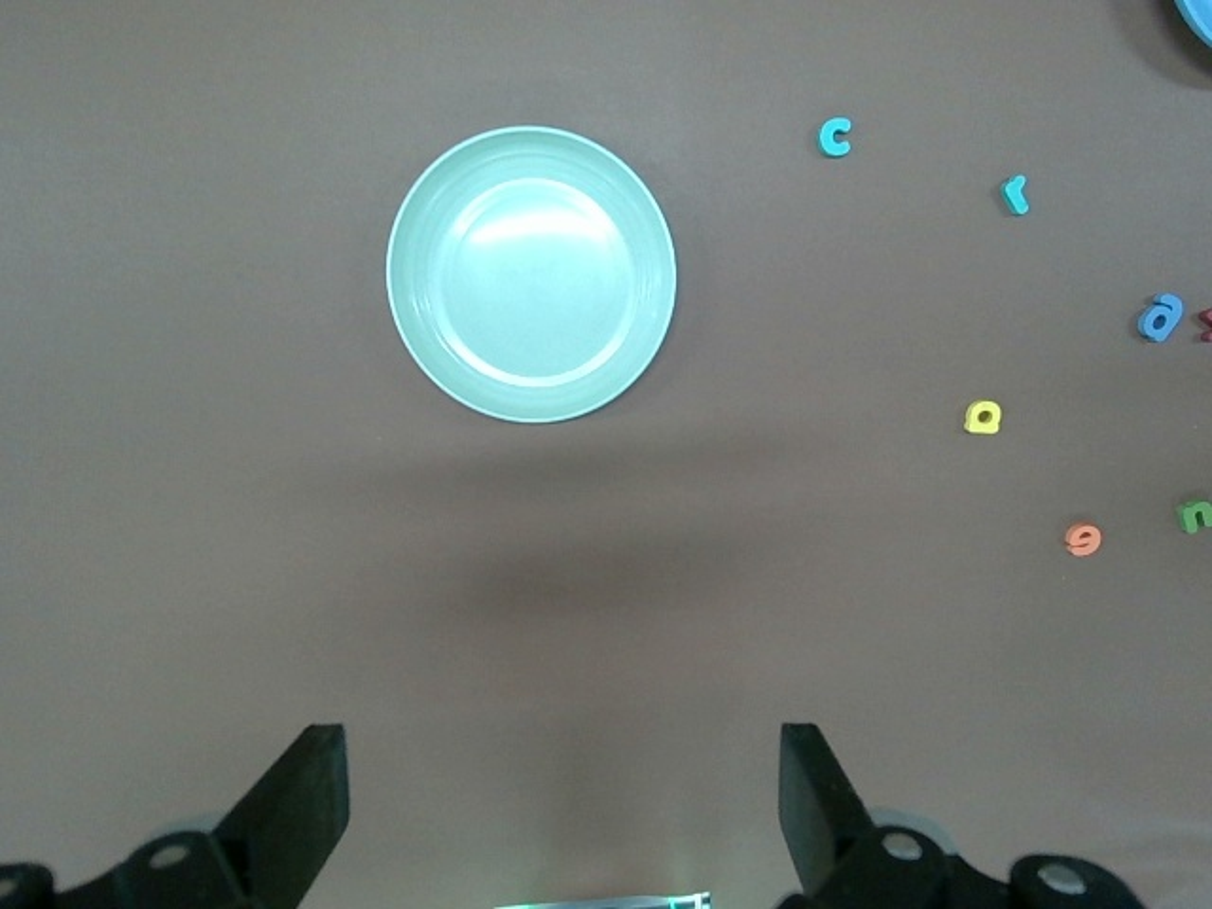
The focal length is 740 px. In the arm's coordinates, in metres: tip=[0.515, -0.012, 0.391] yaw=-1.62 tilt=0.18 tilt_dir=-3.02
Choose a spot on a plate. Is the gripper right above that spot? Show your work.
Plate: at (533, 269)
Spot straight below the gripper: (580, 415)
Gap right in the image ≈ -0.030 m
Gap up in the image ≈ 0.102 m
Image right, in the arm's axes = (cos(yaw), sin(yaw)) = (cos(-1.62), sin(-1.62)) = (-0.049, -0.999)
Image up, in the arm's axes = (-sin(yaw), cos(yaw)) = (0.999, -0.049)
Move = gap right × image right + gap up × image up = -0.030 × (-0.049, -0.999) + 0.102 × (0.999, -0.049) = (0.103, 0.025) m
Target = tip + move = (0.515, -0.012) + (0.103, 0.025) = (0.618, 0.013) m
Length of the move = √(0.103² + 0.025²) = 0.106 m
Lined up (within 0.02 m)? 0.106 ≥ 0.02, so no
